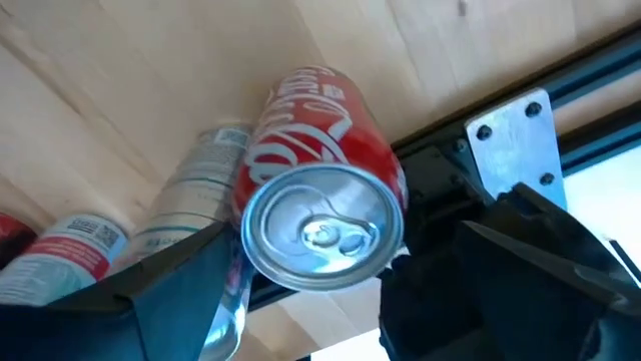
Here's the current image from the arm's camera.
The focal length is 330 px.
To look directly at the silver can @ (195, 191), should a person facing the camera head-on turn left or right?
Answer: right
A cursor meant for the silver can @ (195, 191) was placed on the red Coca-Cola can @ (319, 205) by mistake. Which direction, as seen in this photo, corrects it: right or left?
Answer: left
